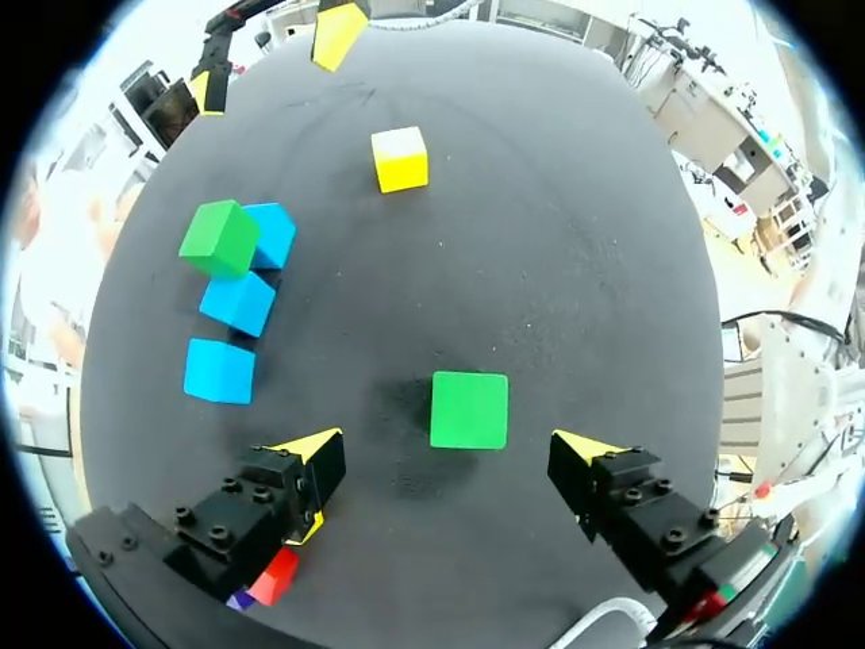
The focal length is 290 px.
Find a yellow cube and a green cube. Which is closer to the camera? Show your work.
Yellow cube: pixel (398, 149), depth ≈ 14.0 cm
Green cube: pixel (469, 402), depth ≈ 10.7 cm
Compare the depths: 10.7 < 14.0
Closer: green cube
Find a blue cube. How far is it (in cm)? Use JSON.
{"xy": [220, 365], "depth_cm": 10.8}
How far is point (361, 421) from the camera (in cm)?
13.1
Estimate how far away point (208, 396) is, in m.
0.102
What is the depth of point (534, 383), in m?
0.139
